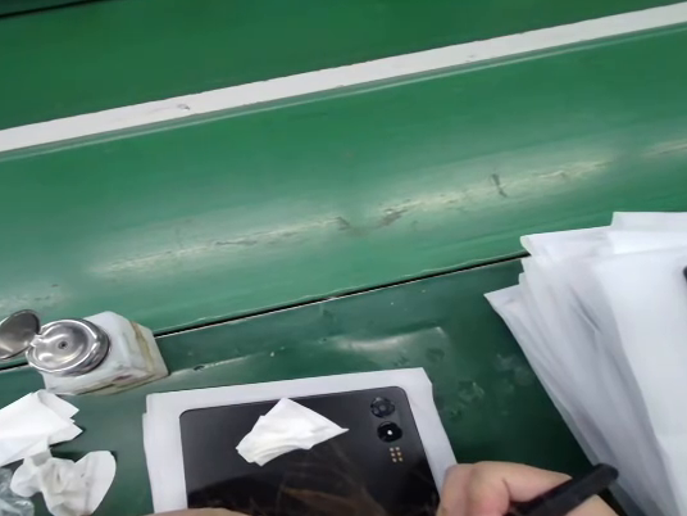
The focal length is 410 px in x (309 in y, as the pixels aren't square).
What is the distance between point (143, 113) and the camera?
1.390ft

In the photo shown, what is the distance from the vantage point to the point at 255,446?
24.9 cm

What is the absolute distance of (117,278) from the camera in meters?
0.321

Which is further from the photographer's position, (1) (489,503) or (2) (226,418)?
(2) (226,418)

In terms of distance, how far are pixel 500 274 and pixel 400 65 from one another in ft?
1.081

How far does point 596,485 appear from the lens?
8.16 inches

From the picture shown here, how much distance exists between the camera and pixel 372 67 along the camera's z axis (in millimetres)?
483

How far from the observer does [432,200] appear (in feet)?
1.316

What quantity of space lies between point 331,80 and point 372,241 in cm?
25.8

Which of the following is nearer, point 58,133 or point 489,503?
point 489,503

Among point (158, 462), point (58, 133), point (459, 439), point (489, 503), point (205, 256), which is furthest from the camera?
point (58, 133)

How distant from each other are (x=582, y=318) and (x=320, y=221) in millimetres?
212

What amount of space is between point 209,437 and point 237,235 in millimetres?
213

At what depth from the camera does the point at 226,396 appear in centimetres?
26.8

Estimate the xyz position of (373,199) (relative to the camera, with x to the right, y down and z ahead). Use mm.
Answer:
(25, -71, 394)

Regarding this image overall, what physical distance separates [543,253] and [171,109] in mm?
401

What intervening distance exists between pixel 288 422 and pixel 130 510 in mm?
136

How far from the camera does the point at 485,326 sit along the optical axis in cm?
33.5

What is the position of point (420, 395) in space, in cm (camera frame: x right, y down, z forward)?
(5.2, 12.7, 29.3)

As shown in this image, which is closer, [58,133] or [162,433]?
[162,433]

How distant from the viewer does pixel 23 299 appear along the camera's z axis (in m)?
0.303

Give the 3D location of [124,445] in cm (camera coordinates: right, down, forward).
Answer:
(-15.5, 17.8, 25.7)

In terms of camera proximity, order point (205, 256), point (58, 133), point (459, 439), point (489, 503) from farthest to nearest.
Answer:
point (58, 133)
point (205, 256)
point (459, 439)
point (489, 503)
